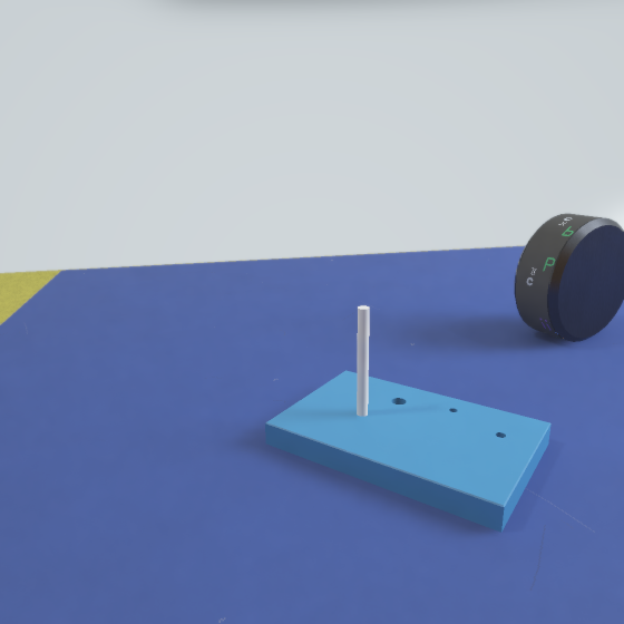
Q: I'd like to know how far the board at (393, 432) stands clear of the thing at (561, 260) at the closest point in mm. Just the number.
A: 118
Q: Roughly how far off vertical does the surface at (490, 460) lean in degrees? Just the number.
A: 90
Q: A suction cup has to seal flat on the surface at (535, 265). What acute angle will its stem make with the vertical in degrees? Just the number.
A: 71
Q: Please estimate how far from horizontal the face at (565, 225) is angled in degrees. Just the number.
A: 26
